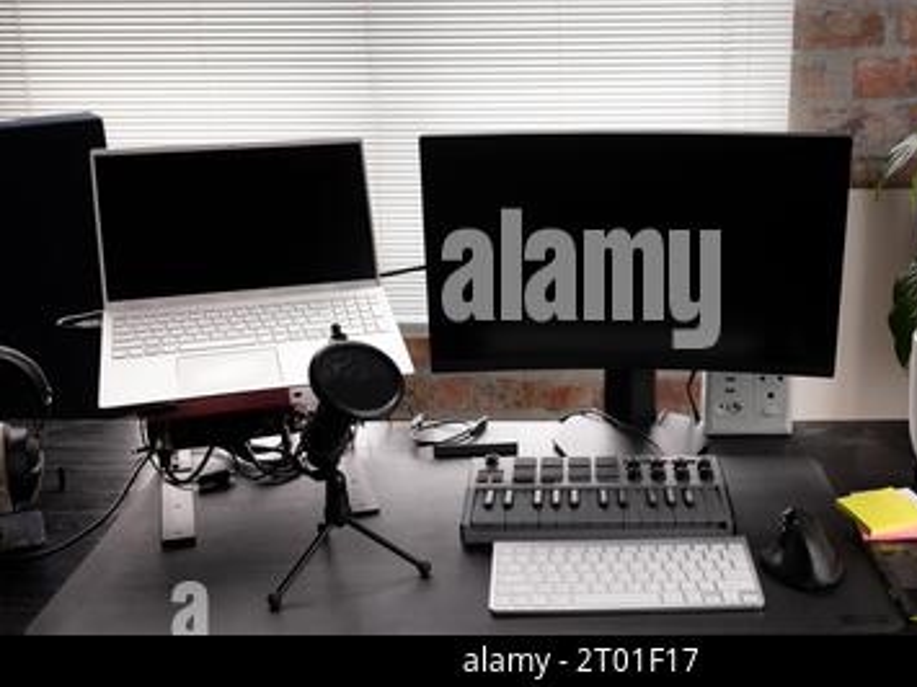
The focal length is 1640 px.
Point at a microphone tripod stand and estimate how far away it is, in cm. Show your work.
Location: (334, 432)
Endpoints: (280, 610), (355, 342)
Size in the image = sqrt((355 - 280)**2 + (610 - 342)**2) = 278 px
Actual size ~ 31.3 cm
Distance from the camera = focal length * actual size / size in the image = 1640 * 31.3 / 278 = 184.6 cm
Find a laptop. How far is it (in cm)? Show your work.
Location: (233, 267)
Endpoints: (104, 306), (370, 228)
Size in the image = sqrt((370 - 104)**2 + (306 - 228)**2) = 277 px
Actual size ~ 36.4 cm
Distance from the camera = focal length * actual size / size in the image = 1640 * 36.4 / 277 = 215.5 cm
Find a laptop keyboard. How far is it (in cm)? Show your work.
Location: (244, 326)
Endpoints: (114, 337), (386, 313)
Size in the image = sqrt((386 - 114)**2 + (337 - 313)**2) = 273 px
Actual size ~ 35.4 cm
Distance from the camera = focal length * actual size / size in the image = 1640 * 35.4 / 273 = 212.7 cm
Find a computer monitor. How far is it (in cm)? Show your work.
Location: (634, 254)
Endpoints: (427, 254), (840, 254)
Size in the image = 840 - 427 = 413 px
Actual size ~ 52.4 cm
Distance from the camera = focal length * actual size / size in the image = 1640 * 52.4 / 413 = 208.1 cm
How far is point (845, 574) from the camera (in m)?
1.845
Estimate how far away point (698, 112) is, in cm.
283.6
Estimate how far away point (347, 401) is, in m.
1.822
